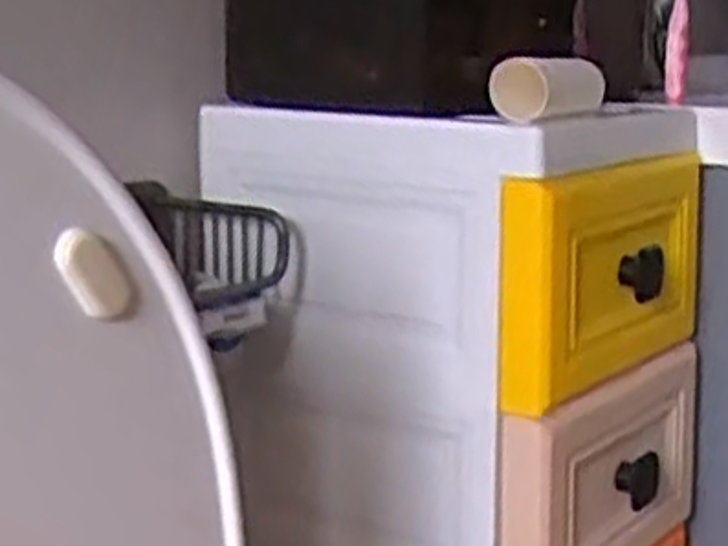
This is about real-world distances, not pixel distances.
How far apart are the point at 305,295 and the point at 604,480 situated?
242 millimetres

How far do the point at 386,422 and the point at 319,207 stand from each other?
149mm

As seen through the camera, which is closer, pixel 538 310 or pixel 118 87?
pixel 538 310

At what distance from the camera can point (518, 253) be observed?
0.732 m

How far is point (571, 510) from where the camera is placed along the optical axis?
79.4 cm

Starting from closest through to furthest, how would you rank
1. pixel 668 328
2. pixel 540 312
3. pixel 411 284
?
pixel 540 312
pixel 411 284
pixel 668 328

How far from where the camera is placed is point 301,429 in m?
0.867

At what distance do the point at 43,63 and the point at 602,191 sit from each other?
1.323 ft

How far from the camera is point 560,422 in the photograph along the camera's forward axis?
0.770 metres

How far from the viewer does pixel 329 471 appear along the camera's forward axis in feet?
2.814

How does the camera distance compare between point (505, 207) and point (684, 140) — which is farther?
point (684, 140)

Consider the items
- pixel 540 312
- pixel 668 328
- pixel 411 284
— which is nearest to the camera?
pixel 540 312

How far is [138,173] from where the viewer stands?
0.914 m

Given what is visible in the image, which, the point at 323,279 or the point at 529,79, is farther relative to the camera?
the point at 323,279

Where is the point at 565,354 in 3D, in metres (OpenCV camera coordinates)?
(0.127, 0.052, 0.767)

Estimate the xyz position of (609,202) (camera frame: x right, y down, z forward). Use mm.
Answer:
(158, -46, 781)

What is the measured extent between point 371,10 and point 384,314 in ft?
0.647

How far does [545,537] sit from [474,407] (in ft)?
0.312

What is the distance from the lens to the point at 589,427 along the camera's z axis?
0.788m

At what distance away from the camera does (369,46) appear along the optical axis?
0.805 m

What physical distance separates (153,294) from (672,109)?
506mm

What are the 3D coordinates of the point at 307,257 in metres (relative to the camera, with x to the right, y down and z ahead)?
(-0.038, -0.011, 0.847)

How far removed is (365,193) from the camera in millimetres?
789
